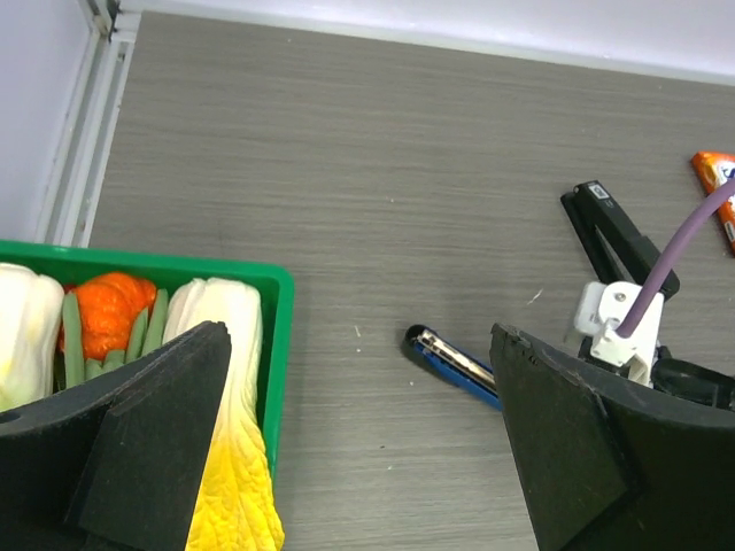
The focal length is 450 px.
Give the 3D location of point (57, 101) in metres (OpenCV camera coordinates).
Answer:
(-0.312, -0.177, 0.447)

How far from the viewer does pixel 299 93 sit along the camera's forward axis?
0.498m

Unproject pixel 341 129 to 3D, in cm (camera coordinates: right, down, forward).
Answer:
(-2.9, -16.2, 49.0)

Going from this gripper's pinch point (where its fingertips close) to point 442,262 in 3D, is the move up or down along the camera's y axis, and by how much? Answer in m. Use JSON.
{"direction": "up", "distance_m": 0.034}

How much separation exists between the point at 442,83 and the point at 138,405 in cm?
53.7

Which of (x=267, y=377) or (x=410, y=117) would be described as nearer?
(x=267, y=377)

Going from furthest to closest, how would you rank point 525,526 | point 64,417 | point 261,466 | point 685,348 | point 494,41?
point 494,41 → point 685,348 → point 525,526 → point 261,466 → point 64,417

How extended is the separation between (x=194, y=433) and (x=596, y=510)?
9.5cm

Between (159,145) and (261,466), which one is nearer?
(261,466)

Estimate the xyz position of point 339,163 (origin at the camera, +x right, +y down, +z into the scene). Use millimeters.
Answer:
(-31, -120, 473)

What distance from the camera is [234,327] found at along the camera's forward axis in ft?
1.077

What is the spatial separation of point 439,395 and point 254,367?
6.63 inches

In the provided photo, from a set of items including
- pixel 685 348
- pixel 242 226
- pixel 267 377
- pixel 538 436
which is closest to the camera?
pixel 538 436

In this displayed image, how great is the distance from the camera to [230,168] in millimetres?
450

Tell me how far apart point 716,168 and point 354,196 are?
1.430 ft

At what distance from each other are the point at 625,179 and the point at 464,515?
1.378 ft

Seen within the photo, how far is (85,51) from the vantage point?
1.609 ft

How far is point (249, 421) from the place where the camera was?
302 mm

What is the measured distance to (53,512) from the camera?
6.6 centimetres

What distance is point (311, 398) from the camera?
383 mm

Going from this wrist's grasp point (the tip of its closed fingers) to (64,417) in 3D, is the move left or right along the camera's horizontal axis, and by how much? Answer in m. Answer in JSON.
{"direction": "left", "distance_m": 0.045}

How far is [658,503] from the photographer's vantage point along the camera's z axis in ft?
0.219

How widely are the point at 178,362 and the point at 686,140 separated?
0.681 metres

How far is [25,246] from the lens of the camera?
1.063ft

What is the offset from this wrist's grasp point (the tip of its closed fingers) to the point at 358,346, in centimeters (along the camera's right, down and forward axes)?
(-0.5, 4.3, 25.7)

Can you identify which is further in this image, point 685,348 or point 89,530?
point 685,348

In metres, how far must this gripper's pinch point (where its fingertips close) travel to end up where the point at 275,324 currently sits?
0.225
